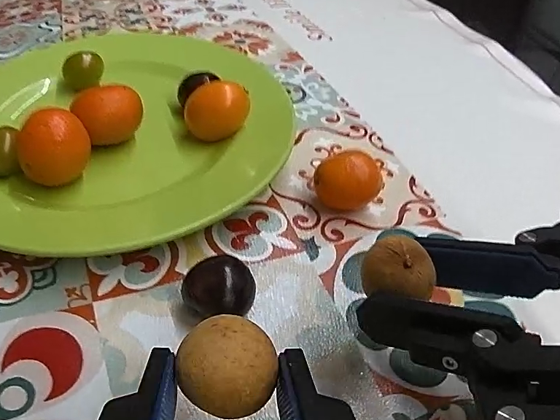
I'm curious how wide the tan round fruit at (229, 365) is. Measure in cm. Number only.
2.6
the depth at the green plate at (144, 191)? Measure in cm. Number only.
22.3
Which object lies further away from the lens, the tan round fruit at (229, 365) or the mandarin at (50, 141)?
mandarin
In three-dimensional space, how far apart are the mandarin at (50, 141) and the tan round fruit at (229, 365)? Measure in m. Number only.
0.147
